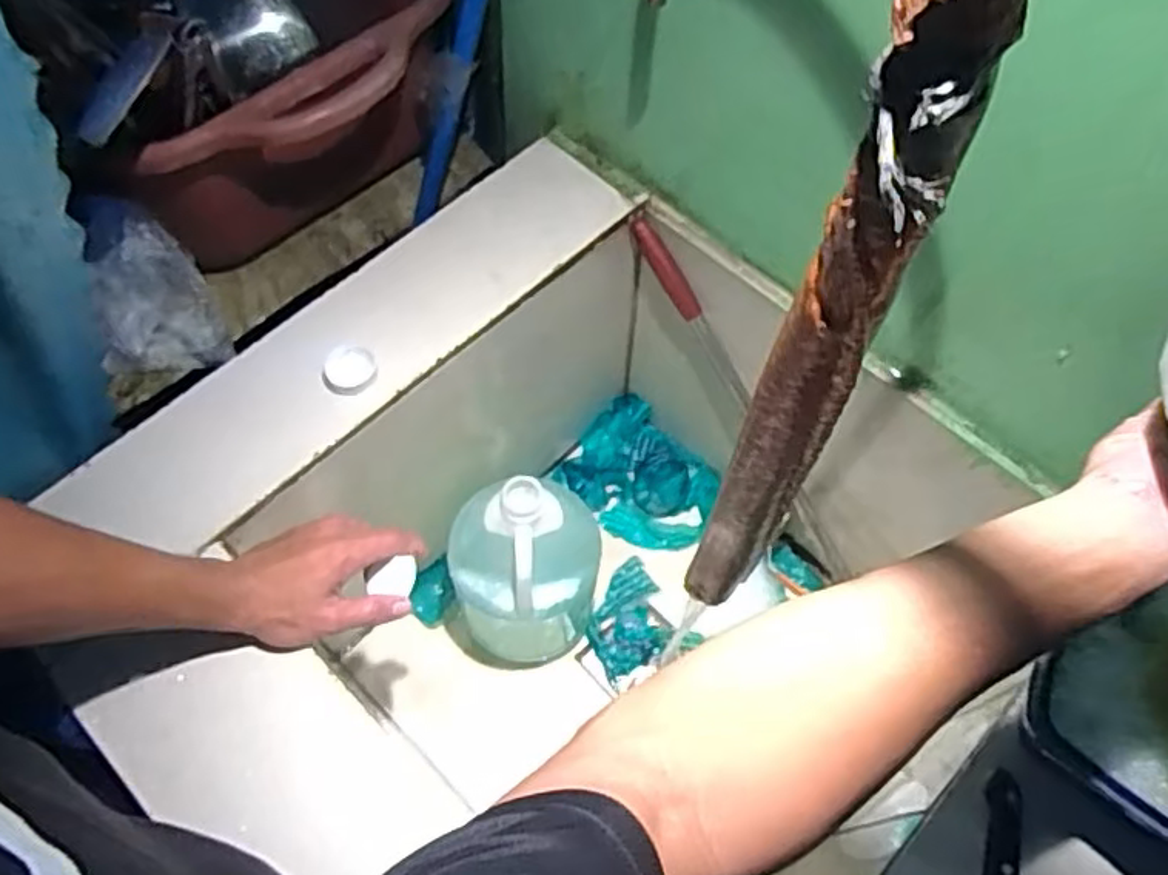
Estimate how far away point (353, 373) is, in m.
0.719
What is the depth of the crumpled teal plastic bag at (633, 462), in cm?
106.5
